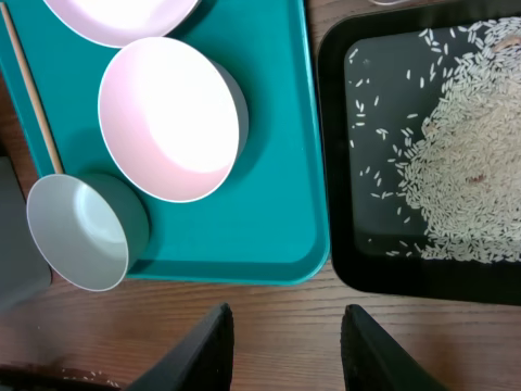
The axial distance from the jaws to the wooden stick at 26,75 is 0.286 m.
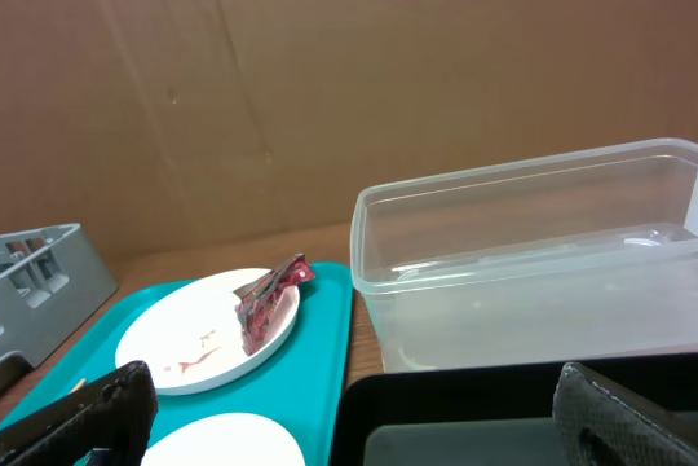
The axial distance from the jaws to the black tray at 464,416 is 0.139 m.
